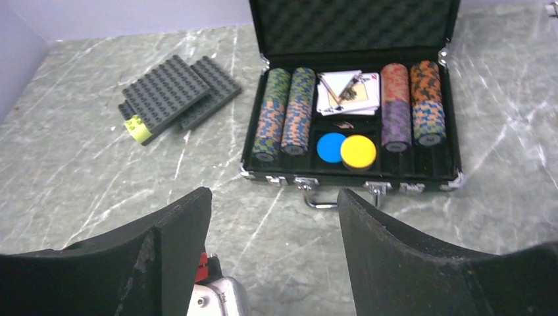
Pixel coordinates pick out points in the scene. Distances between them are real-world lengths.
The distance from the point at 306,135 to the point at 248,138 is 9.2 cm.
From the lens, the point at 342,46 is about 47.2 cm away.
Measured in 3D, the distance from the point at 342,46 to the point at 374,18 is 6.3 cm.
Measured from the camera, the point at 33,95 is 68.3 cm away.
Taking depth into account, the point at 333,41 and the point at 33,95 are 72.2 cm apart.
From the lens, the point at 333,41 is about 47.0 cm away.
The camera sees the point at 306,135 at a depth of 42.8 cm.
